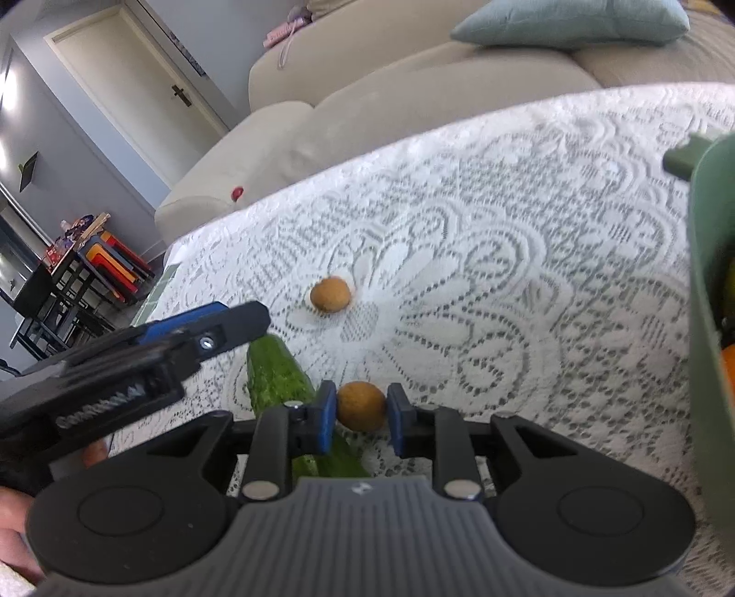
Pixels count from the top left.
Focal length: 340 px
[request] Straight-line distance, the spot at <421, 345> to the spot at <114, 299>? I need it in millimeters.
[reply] 3483 millimeters or so.
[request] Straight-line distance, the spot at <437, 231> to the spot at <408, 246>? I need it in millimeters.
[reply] 25 millimeters or so.
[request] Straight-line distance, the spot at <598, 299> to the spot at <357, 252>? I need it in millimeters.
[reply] 193 millimeters or so.
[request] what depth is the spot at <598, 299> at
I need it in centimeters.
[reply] Roughly 14.9 centimeters from the viewpoint.
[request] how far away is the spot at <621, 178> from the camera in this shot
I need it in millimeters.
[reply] I'd say 182 millimeters.
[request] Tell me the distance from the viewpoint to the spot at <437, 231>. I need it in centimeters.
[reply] Depth: 25.1 centimeters.
